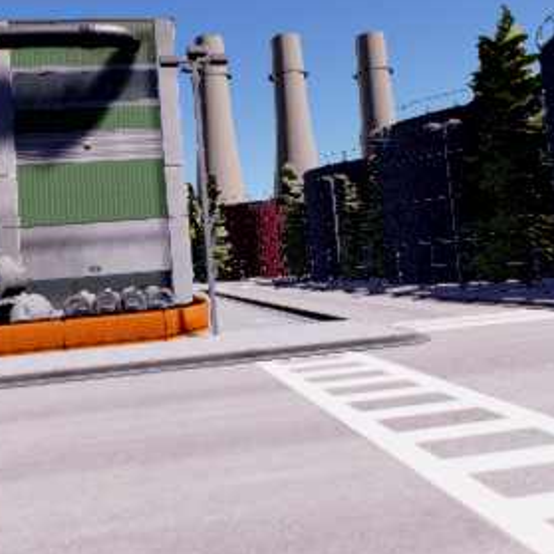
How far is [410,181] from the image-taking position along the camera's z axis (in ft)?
157

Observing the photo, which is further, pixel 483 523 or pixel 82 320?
pixel 82 320

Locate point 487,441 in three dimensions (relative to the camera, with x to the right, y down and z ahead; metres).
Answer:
(2.79, 2.17, 9.16)

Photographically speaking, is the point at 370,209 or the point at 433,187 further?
the point at 370,209

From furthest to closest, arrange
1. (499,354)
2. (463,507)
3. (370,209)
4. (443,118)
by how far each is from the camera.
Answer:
1. (370,209)
2. (443,118)
3. (499,354)
4. (463,507)

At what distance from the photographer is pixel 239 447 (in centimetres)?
956

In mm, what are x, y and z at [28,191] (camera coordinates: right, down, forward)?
(-11907, -4145, 29105)

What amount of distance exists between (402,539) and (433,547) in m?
0.31

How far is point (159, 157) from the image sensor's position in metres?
30.6

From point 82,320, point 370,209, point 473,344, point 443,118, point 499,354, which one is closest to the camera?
point 499,354

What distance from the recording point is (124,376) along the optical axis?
16603 mm

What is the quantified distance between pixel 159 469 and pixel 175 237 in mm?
22584

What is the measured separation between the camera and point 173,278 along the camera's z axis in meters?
30.6

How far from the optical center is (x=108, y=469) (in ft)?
29.1

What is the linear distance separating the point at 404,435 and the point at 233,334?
12927mm

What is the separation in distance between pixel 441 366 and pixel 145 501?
9.07 meters

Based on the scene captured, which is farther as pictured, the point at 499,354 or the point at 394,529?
the point at 499,354

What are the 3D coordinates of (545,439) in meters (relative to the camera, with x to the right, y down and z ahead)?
(3.53, 2.11, 9.10)

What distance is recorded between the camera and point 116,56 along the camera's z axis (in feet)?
98.4

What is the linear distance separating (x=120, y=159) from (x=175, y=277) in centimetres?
634

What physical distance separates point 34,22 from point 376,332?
22.3 meters

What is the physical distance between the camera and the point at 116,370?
55.7ft

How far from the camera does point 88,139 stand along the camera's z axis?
1170 inches
